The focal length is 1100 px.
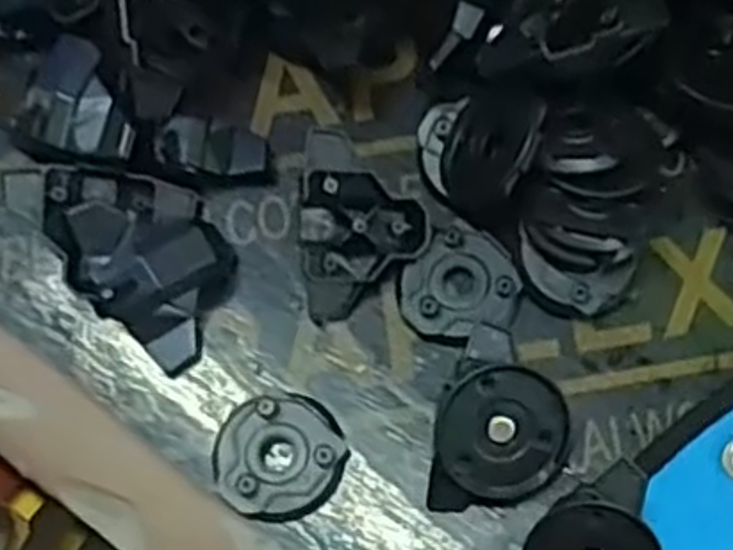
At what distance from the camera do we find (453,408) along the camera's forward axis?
340 millimetres

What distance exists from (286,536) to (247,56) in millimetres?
173

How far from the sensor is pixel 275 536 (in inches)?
14.00

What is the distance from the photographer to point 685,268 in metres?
0.373

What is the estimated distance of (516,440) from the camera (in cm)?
34.3

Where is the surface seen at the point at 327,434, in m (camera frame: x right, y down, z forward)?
(-0.013, 0.053, 0.364)

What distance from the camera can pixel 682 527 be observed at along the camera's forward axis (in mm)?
340

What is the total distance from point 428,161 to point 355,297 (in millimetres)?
55

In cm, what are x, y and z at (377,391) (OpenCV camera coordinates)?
(0.4, 3.9, 37.1)

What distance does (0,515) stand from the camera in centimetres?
61.4

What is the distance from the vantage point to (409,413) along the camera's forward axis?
0.367 meters

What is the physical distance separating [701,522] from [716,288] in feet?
0.268

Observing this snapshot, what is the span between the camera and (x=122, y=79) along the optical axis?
1.273 ft

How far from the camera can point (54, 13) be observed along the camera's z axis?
39.9cm

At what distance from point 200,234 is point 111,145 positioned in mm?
40

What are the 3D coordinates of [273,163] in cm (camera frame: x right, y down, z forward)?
(-3.1, -3.8, 40.3)

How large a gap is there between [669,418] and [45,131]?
226 millimetres

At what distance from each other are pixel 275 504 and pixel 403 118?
14.6 centimetres
